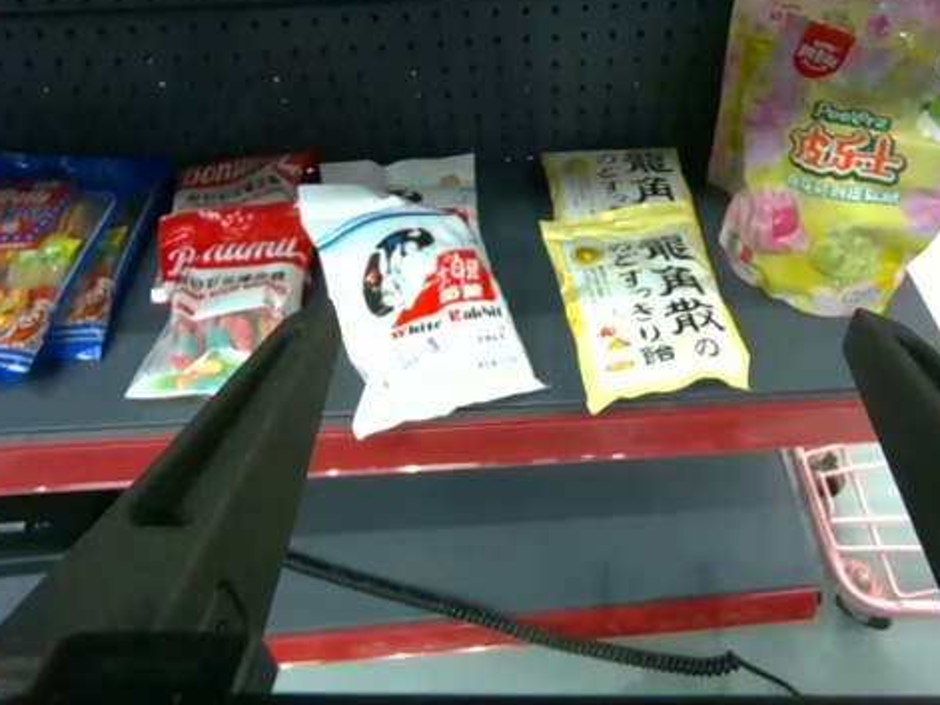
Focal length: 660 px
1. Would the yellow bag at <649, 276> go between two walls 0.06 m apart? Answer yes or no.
no
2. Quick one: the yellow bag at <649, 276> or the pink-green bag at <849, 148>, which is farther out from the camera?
yellow bag
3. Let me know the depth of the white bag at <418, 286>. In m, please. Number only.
0.467
